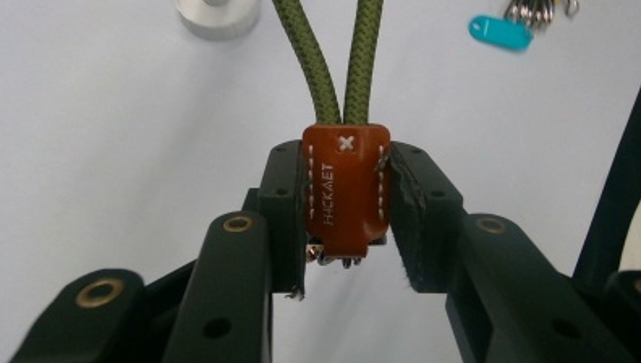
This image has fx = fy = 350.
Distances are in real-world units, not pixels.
Q1. How distant is the point at 31,279 from the point at 198,153? No need to be exact.
A1. Roughly 125 mm

Q2. How far does the camera sit from the point at 484,242? No need to be exact.
A2. Roughly 71 mm

Q3. Range to the point at 198,153? No need to be exact.
A3. Roughly 237 mm

